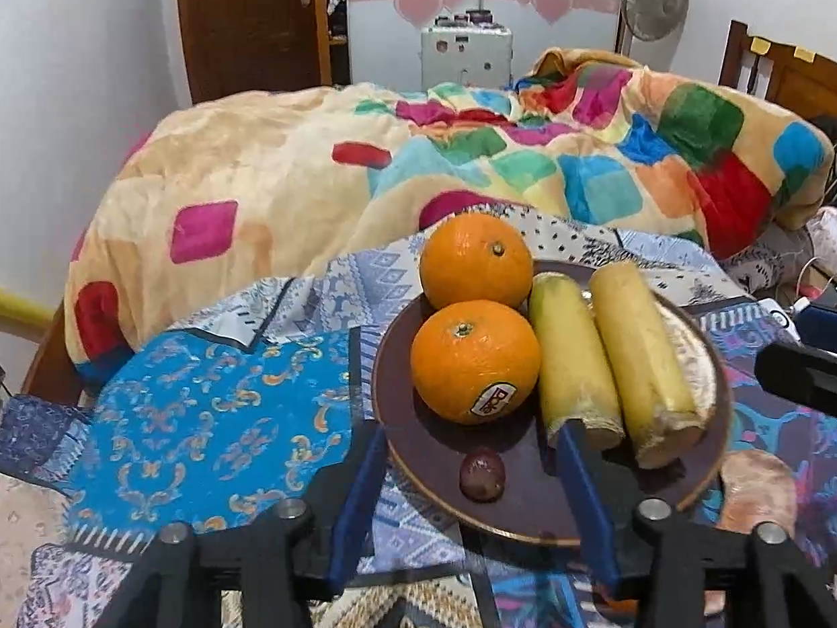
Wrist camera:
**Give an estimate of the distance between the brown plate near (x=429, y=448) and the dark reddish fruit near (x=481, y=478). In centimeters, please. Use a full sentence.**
In the real scene, the brown plate near (x=429, y=448) and the dark reddish fruit near (x=481, y=478) are separated by 3.4 centimeters, point to point.

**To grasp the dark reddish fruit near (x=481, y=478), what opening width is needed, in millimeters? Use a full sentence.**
To grasp the dark reddish fruit near (x=481, y=478), the gripper must open about 19 millimeters.

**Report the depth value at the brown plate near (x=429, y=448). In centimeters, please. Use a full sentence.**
The range from the camera to the brown plate near (x=429, y=448) is 18.8 centimeters.

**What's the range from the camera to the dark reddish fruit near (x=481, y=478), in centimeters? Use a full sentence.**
Looking through the camera, the dark reddish fruit near (x=481, y=478) is about 16.4 centimeters away.

